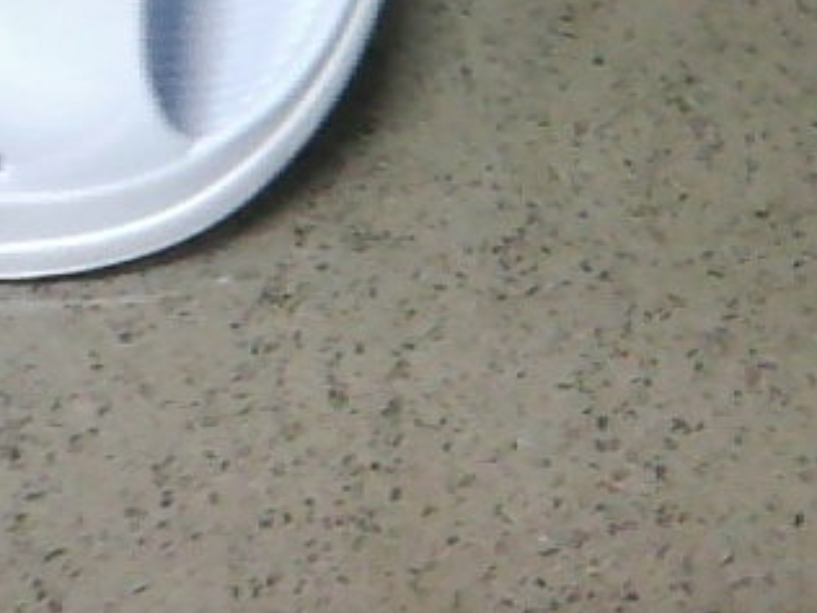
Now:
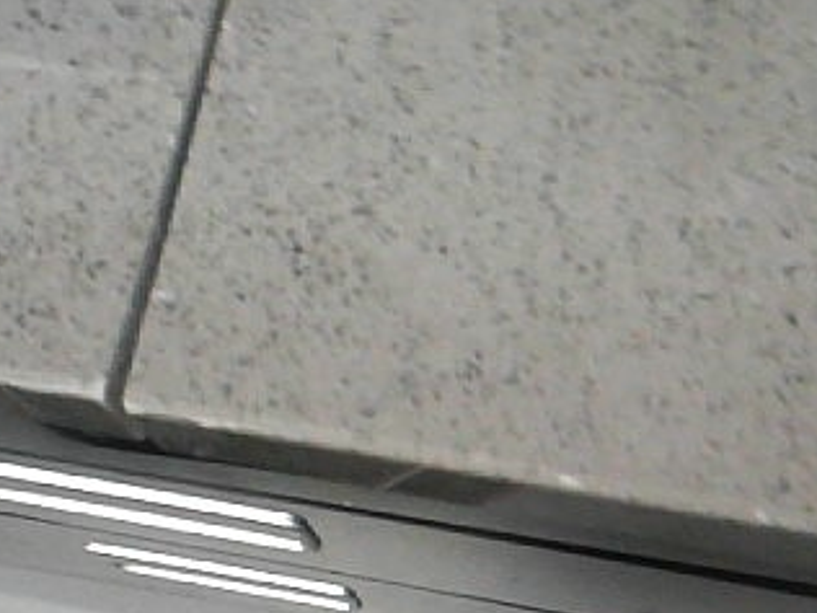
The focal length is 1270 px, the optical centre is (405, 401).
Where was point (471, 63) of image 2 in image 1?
[131, 533]
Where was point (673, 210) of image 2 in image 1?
out of view
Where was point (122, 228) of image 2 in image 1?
out of view
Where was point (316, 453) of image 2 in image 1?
out of view
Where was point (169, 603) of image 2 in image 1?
out of view
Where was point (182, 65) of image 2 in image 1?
out of view
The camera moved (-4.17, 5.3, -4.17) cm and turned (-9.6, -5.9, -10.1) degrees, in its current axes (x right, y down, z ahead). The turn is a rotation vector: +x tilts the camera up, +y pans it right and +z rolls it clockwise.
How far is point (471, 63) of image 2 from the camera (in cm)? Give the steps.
Match in image 1: (131, 533)
Lens distortion: small
Without the rotation = (131, 533) rotated by (9.6, 5.9, 10.1) degrees = (265, 282)
Shift in y = 282 - 63 = 219 px
Pixels from centre = 282 - 401 = -119 px
Depth = (focal length * move down - pixels from centre * move ahead) / shift = (1270 * 5.3 - (-119) * (-4.17)) / 219 = (6731 - 496.23) / 219 = 6234.77 / 219 = 28.5 cm
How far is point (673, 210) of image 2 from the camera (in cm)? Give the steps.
Match in image 1: out of view, so can't triangulate
Estimated depth: about 27.5 cm
